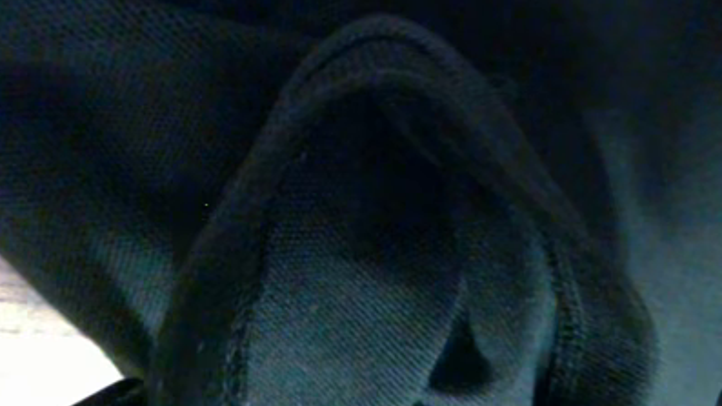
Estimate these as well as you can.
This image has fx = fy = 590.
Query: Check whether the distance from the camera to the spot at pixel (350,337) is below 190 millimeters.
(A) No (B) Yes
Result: (B)
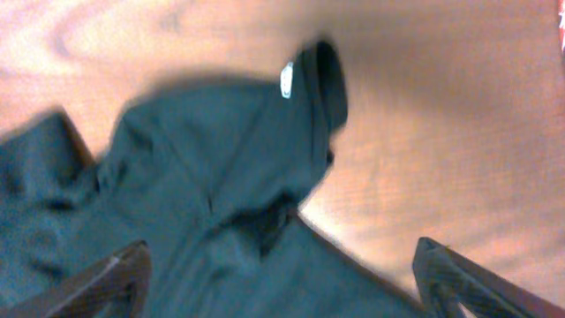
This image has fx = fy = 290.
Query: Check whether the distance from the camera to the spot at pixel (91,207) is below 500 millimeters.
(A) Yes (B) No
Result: (A)
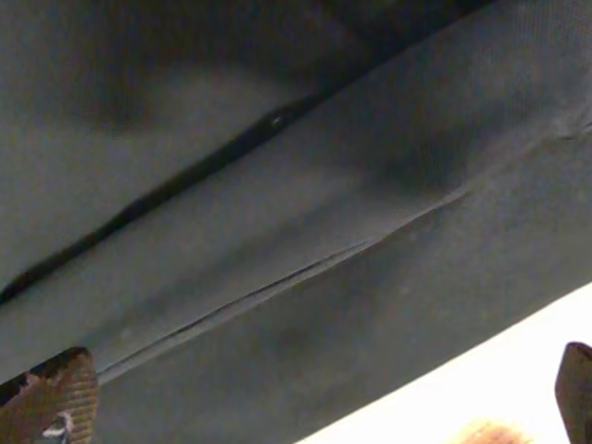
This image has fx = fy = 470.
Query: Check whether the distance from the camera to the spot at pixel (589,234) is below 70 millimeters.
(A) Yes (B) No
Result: (B)
